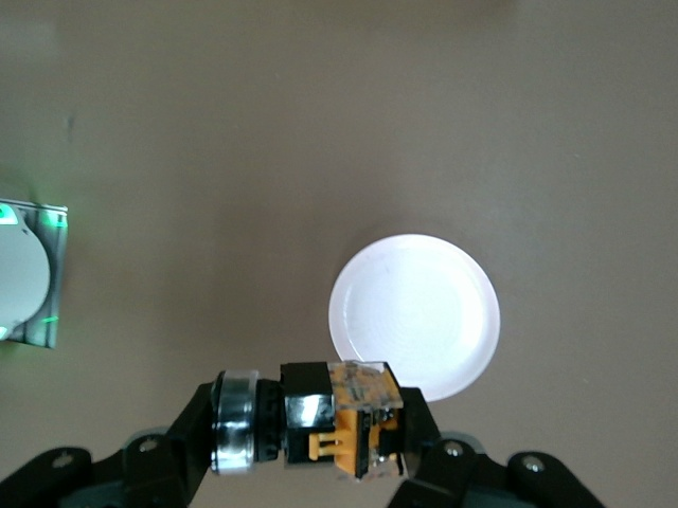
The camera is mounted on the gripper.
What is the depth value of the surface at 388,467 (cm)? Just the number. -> 13.6
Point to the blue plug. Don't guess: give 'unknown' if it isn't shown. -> unknown
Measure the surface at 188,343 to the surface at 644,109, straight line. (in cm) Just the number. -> 58.1
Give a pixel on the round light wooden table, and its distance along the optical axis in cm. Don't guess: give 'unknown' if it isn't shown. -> unknown
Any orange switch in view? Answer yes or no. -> Yes
